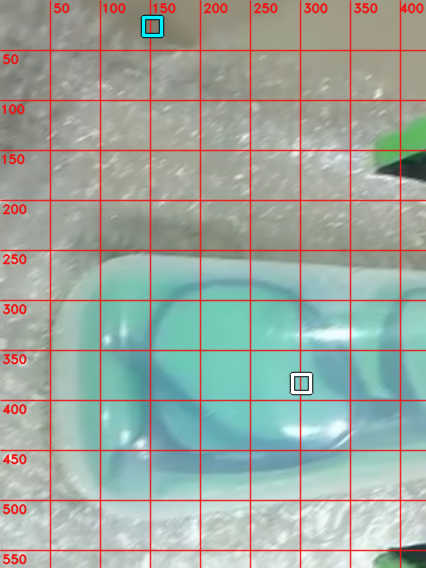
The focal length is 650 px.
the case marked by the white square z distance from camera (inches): 6.5
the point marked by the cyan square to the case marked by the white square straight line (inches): 4.0
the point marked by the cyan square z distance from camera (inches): 6.4
